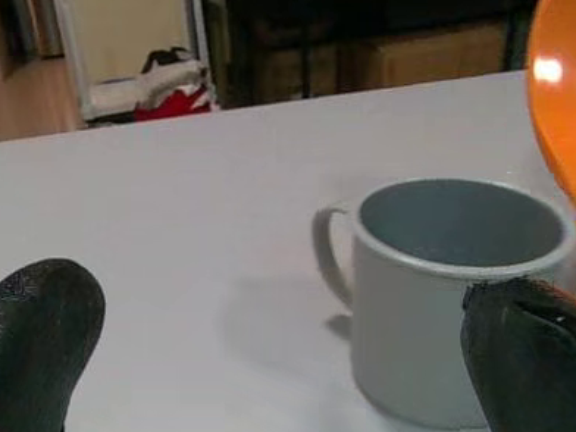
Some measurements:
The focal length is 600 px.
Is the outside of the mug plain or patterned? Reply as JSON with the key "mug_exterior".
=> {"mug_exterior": "plain"}
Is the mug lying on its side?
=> No, the mug is standing upright.
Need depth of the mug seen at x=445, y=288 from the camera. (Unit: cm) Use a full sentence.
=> Looking through the camera, the mug seen at x=445, y=288 is about 21 cm away.
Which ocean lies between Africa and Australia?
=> The Indian Ocean
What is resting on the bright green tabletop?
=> The tabletop is whitish, not green; a mug is on it.
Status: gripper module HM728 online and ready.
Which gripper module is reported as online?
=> HM728
